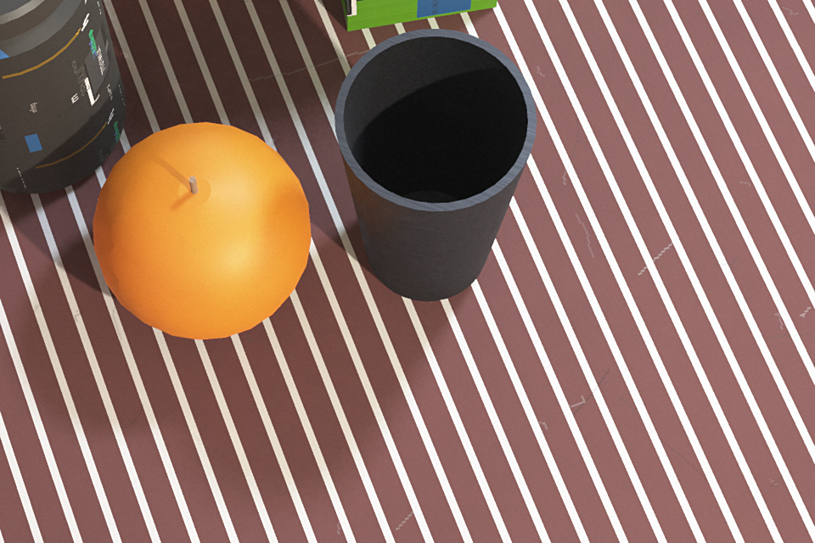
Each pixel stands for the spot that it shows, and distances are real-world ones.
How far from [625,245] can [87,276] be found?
211 mm

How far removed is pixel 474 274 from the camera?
2.565 ft

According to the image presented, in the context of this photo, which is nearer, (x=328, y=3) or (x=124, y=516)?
(x=124, y=516)

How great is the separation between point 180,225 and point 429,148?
0.108 metres

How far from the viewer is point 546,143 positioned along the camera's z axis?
0.818m

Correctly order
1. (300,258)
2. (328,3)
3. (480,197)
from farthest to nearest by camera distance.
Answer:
(328,3), (300,258), (480,197)

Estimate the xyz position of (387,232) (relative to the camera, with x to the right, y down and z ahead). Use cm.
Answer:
(-0.7, -1.4, 72.0)

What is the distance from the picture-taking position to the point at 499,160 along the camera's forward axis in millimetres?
748

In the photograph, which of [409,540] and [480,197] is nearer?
[480,197]

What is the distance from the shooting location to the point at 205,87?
32.46 inches

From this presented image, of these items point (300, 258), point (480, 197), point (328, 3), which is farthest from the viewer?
point (328, 3)

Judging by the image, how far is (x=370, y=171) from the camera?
76.4 cm

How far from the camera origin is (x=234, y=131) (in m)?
0.750

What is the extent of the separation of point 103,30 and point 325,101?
11.2 cm

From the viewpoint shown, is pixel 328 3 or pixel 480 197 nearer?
pixel 480 197

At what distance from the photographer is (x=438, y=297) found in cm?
78.8

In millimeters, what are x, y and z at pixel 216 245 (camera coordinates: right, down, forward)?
(-68, -9, 723)

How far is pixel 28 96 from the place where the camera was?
724 millimetres

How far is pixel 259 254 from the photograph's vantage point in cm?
73.0

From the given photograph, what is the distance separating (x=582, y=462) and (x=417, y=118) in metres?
0.145

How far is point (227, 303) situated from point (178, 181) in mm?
47

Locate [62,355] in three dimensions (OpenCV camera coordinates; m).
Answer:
(-0.133, 0.032, 0.782)

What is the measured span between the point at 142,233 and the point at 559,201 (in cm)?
17.7
